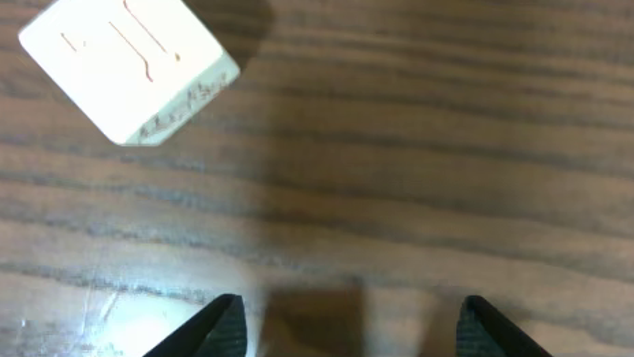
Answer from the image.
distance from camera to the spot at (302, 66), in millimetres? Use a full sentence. The depth of the spot at (302, 66) is 123 millimetres.
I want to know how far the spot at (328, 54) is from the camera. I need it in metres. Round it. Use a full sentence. From the lens, the spot at (328, 54) is about 0.12 metres away.
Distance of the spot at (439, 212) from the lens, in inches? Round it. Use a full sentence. Measured from the camera, the spot at (439, 212) is 5 inches away.
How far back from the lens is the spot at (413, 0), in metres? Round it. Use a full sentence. Relative to the camera, the spot at (413, 0) sits at a depth of 0.12 metres.
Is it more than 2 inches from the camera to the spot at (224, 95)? Yep
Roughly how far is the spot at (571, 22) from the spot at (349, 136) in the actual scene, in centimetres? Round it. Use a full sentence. A string stretched from the spot at (571, 22) to the spot at (349, 136) would measure 8 centimetres.
